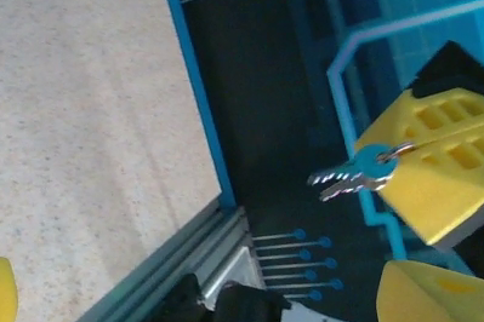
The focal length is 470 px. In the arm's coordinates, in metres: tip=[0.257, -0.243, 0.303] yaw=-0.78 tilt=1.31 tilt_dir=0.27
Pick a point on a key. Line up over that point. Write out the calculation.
Key: at (371, 170)
Where the gripper would land: left of the image
Offset right in the image ≈ 0.079 m
Offset up in the image ≈ 0.047 m
Image right, in the arm's axes = (cos(yaw), sin(yaw)) = (cos(-0.78), sin(-0.78)) = (0.711, -0.703)
Image up, in the arm's axes = (-sin(yaw), cos(yaw)) = (0.703, 0.711)
Move = offset right · image right + offset up · image up = 0.079 · (0.711, -0.703) + 0.047 · (0.703, 0.711) = (0.089, -0.022) m
Goal = tip + move = (0.257, -0.243) + (0.089, -0.022) = (0.346, -0.265) m
Distance to move = √(0.089² + (-0.022)²) = 0.092 m
Lined up before the move (within 0.02 m)? 0.092 ≥ 0.02, so no
